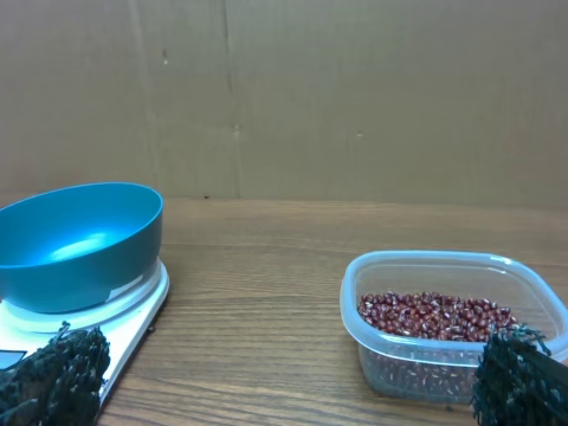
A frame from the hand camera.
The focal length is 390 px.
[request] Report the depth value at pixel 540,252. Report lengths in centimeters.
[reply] It's roughly 46.2 cm from the lens.
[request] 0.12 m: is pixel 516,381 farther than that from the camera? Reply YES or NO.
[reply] NO
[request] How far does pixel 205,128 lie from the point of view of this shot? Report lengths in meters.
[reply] That's 0.609 m.
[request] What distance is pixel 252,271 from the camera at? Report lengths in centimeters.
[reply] 45.5 cm, roughly.
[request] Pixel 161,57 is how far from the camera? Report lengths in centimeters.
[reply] I'd say 57.3 cm.
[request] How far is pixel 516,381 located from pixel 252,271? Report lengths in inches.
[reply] They're about 15.2 in apart.
